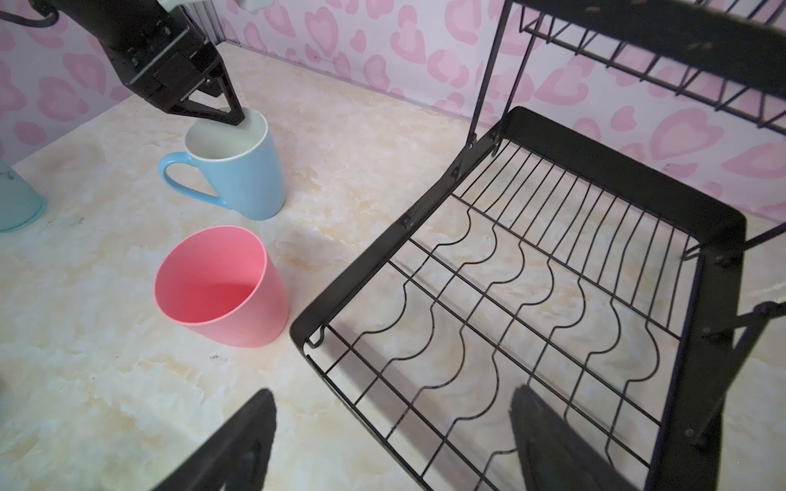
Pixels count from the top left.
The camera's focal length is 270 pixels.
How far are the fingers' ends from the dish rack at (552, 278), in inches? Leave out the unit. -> 10.8
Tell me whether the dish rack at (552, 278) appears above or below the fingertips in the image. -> above
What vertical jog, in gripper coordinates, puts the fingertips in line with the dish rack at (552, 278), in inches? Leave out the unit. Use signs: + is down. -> 3.0
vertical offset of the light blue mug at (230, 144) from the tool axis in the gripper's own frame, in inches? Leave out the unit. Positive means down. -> -1.8
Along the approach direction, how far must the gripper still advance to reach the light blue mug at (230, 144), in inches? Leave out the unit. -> 10.7
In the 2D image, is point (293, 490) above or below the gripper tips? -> below
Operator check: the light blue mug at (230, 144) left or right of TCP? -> left
